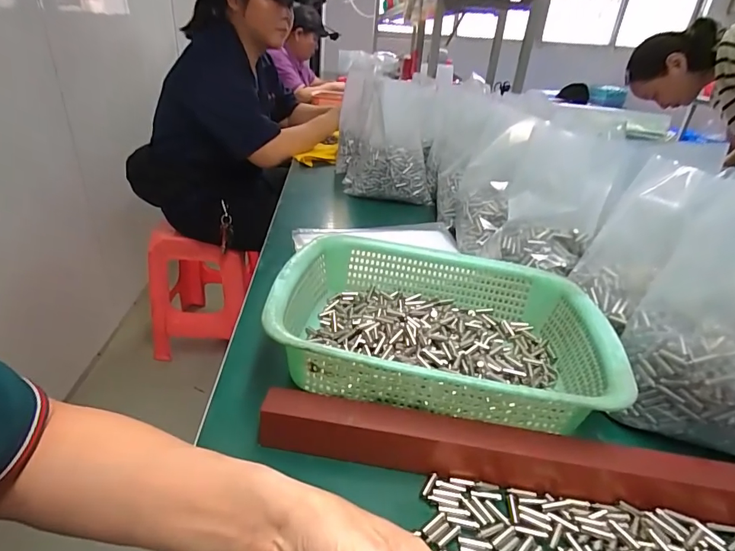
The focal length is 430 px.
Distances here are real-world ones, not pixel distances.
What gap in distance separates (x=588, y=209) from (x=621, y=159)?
67 mm

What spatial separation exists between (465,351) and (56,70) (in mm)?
1349

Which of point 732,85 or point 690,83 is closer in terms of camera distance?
point 732,85

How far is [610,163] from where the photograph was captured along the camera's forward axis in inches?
19.87

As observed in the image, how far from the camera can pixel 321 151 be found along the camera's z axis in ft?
3.80

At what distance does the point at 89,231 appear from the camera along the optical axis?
140.6cm

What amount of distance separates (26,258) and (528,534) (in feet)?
5.68

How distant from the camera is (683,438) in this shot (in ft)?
1.20

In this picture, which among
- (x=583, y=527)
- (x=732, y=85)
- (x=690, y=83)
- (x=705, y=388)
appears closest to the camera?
(x=583, y=527)

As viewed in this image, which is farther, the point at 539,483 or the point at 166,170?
the point at 166,170

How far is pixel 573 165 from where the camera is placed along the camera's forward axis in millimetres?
551

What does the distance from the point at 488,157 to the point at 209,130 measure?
75.1 centimetres

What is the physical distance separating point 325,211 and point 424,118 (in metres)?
0.28

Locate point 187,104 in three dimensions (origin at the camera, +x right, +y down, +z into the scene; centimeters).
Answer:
(-44.8, -42.5, 106.2)

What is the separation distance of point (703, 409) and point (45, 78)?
1.54 meters

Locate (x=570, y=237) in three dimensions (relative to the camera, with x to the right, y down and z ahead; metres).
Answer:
(0.241, -0.045, 0.522)

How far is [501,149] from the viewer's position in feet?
2.16

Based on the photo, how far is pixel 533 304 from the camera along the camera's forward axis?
490 mm

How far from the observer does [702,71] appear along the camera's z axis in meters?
1.22

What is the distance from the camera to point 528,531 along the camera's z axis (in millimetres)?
290

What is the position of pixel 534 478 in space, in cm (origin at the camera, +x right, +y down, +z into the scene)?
(12.2, 14.9, 32.1)

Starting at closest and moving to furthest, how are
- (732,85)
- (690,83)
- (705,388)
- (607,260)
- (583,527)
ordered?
(583,527)
(705,388)
(607,260)
(732,85)
(690,83)
